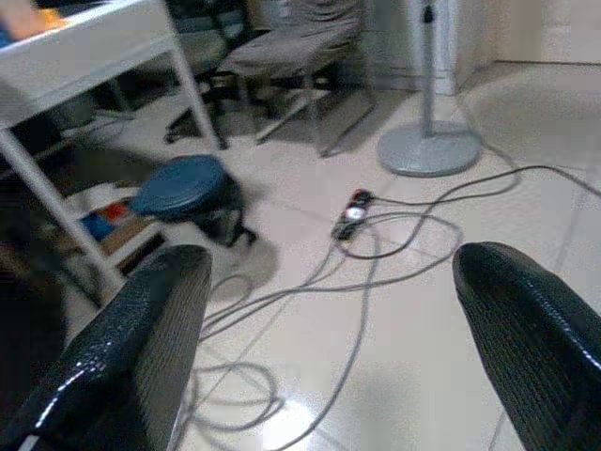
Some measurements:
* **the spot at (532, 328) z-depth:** 7.1cm.
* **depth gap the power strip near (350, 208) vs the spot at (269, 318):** 20.8cm.
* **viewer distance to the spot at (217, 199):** 103.0cm.
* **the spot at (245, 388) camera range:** 90.1cm.
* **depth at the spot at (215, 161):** 107.6cm.
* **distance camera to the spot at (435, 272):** 102.1cm.
